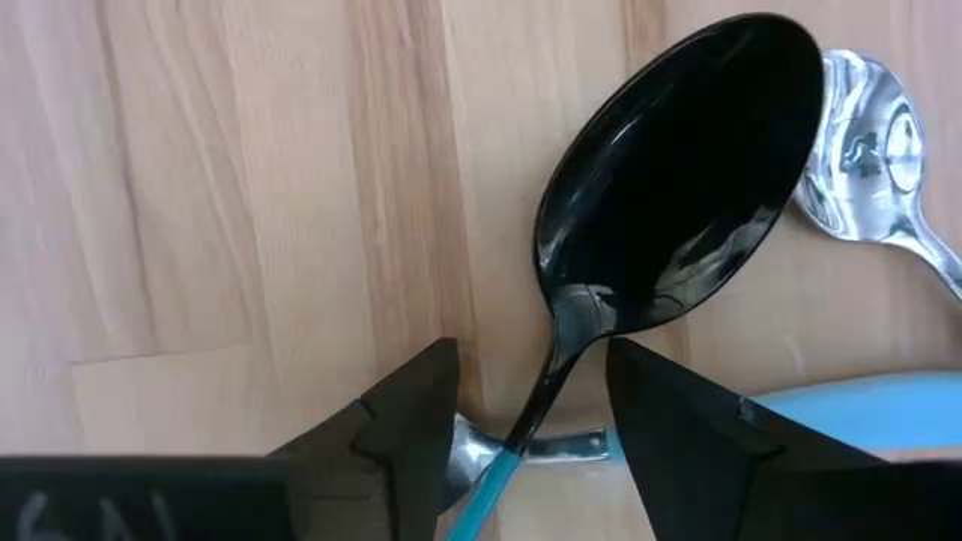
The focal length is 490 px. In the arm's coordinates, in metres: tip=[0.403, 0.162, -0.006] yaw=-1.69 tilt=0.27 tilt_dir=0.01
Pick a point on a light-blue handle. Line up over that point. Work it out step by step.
Light-blue handle: pixel (492, 483)
Where the gripper would land: (530, 355)
Error right in the picture ≈ -0.008 m
Error up in the picture ≈ -0.024 m
Picture right, in the arm's axes = (cos(yaw), sin(yaw)) = (cos(-1.69), sin(-1.69)) = (-0.119, -0.993)
Picture up, in the arm's axes = (-sin(yaw), cos(yaw)) = (0.993, -0.119)
Move = error right * picture right + error up * picture up = -0.008 * (-0.119, -0.993) + (-0.024) * (0.993, -0.119) = (-0.023, 0.011) m
New position = tip + move = (0.403, 0.162) + (-0.023, 0.011) = (0.380, 0.173) m
Length of the move = sqrt((-0.023)^2 + 0.011^2) = 0.025 m
Lined up already (within 0.02 m)? 0.025 >= 0.02, so no
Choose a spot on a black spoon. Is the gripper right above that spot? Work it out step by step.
Black spoon: pixel (672, 182)
Where the gripper would land: (530, 355)
Error right in the picture ≈ 0.025 m
Error up in the picture ≈ 0.037 m
Picture right, in the arm's axes = (cos(yaw), sin(yaw)) = (cos(-1.69), sin(-1.69)) = (-0.119, -0.993)
Picture up, in the arm's axes = (-sin(yaw), cos(yaw)) = (0.993, -0.119)
Move = error right * picture right + error up * picture up = 0.025 * (-0.119, -0.993) + 0.037 * (0.993, -0.119) = (0.034, -0.029) m
New position = tip + move = (0.403, 0.162) + (0.034, -0.029) = (0.437, 0.133) m
Length of the move = sqrt(0.034^2 + (-0.029)^2) = 0.045 m
Lined up (within 0.02 m)? 0.045 >= 0.02, so no
